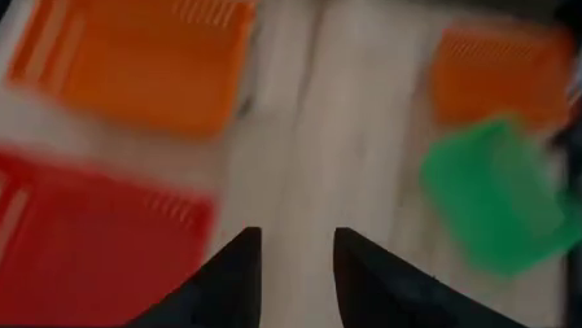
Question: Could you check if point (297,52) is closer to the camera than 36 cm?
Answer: no

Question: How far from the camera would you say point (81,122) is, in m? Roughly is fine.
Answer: around 0.47 m

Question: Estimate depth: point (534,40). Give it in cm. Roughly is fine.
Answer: around 54 cm

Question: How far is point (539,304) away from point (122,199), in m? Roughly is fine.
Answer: around 0.46 m

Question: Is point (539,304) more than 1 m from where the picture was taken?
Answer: no

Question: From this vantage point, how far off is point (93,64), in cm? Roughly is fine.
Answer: around 33 cm

